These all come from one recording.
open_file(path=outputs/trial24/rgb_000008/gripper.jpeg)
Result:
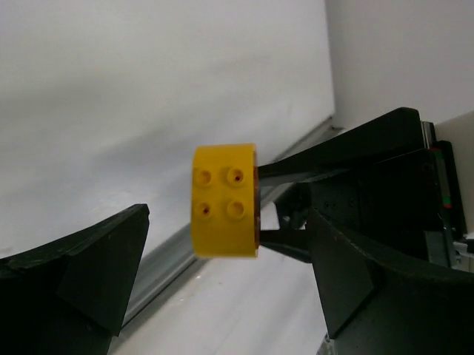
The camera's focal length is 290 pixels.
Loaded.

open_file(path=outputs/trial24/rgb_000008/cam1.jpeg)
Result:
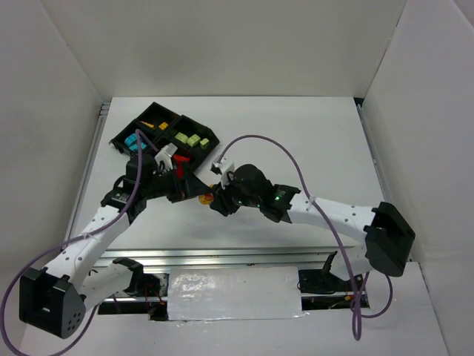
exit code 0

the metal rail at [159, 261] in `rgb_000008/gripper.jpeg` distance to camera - 35.1 cm
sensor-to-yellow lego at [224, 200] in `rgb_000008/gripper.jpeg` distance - 14.6 cm
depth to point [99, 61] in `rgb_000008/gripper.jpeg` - 27.1 cm
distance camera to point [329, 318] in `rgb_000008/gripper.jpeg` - 10.9 cm
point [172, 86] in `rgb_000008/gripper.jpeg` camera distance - 33.9 cm
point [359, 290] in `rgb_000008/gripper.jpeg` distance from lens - 8.2 cm
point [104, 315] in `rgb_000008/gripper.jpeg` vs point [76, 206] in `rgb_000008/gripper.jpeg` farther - point [76, 206] in `rgb_000008/gripper.jpeg`
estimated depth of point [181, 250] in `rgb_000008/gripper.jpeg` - 37.8 cm
